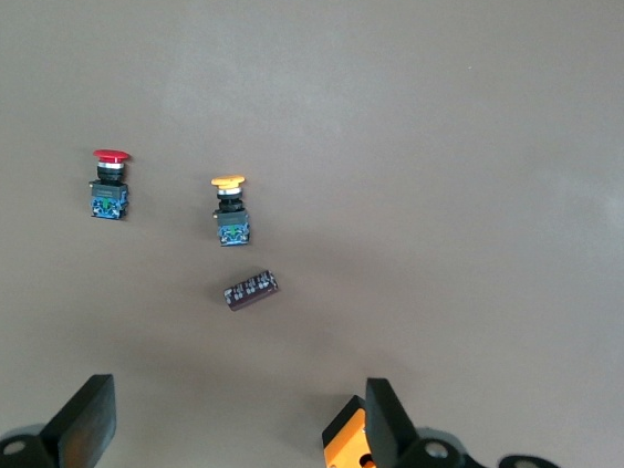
> After swapping the red-capped button @ (x=111, y=185) with the dark block @ (x=251, y=290), is the dark block @ (x=251, y=290) on the right or left side of the red-capped button @ (x=111, y=185), as seen by the camera?
left
> If the dark block @ (x=251, y=290) were stacked directly on top of the red-capped button @ (x=111, y=185), which way would the dark block @ (x=251, y=290) have to shift sideways in the image: right or left?
left
